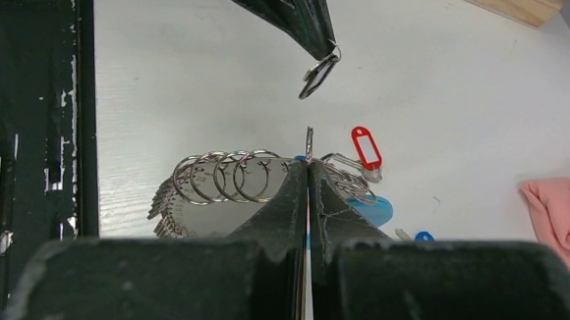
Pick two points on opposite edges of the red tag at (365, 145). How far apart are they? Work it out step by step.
Physical span ≈ 4.7 cm
Opposite edges: (358, 127), (375, 169)
Span in the image = √((375 - 358)² + (169 - 127)²) = 45 px
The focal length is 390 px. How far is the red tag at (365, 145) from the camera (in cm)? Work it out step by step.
Distance = focal length · physical span / span in the image = 390 · 4.7 / 45 = 40.7 cm
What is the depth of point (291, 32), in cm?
23.9
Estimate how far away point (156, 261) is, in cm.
3.3
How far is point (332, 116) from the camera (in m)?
0.395
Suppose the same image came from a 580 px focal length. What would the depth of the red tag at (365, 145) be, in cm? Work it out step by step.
Distance = focal length · physical span / span in the image = 580 · 4.7 / 45 = 60.6 cm
